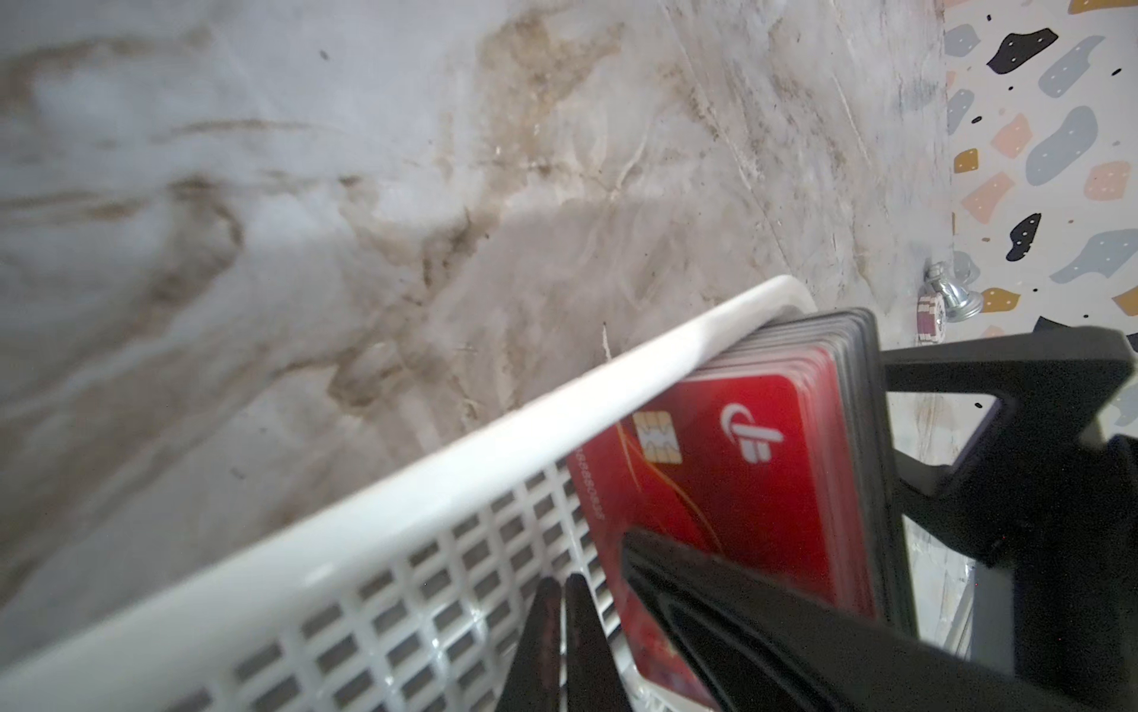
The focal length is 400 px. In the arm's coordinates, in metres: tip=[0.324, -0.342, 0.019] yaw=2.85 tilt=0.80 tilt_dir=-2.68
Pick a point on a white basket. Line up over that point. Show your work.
White basket: at (369, 612)
Spot straight below the gripper: (541, 593)
Error right in the picture ≈ -0.040 m
Error up in the picture ≈ 0.009 m (measured parallel to the ground, though from here the point appears below the landing spot)
Picture right, in the arm's axes = (cos(yaw), sin(yaw)) = (cos(2.85), sin(2.85)) = (-0.958, 0.287)
Picture up, in the arm's axes = (-sin(yaw), cos(yaw)) = (-0.287, -0.958)
Move = error right × picture right + error up × picture up = -0.040 × (-0.958, 0.287) + 0.009 × (-0.287, -0.958) = (0.036, -0.020) m
New position = tip + move = (0.324, -0.342) + (0.036, -0.020) = (0.360, -0.362) m
Distance to move = √(0.036² + (-0.020)²) = 0.041 m
Lined up before moving (within 0.02 m)? 0.041 ≥ 0.02, so no
